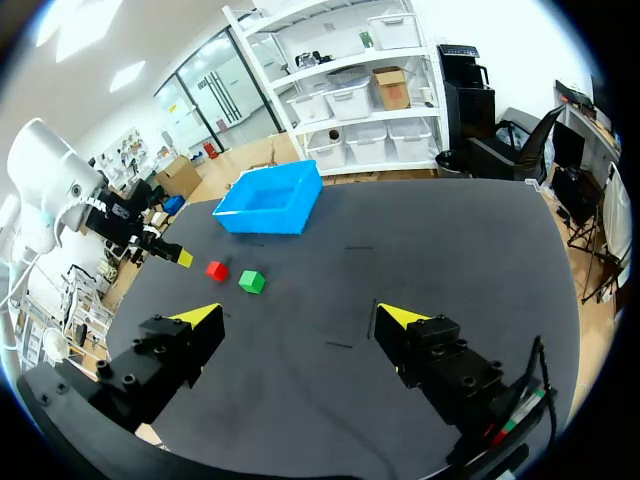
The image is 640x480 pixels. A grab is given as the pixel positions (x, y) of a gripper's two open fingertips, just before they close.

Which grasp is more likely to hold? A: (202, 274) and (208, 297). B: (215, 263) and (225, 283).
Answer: B

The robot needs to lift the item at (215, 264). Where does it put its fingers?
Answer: [[211, 283], [227, 262]]

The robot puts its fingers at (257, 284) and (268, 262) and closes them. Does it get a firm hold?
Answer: No

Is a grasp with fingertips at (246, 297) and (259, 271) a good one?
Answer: Yes

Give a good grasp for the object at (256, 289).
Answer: [[249, 302], [257, 268]]

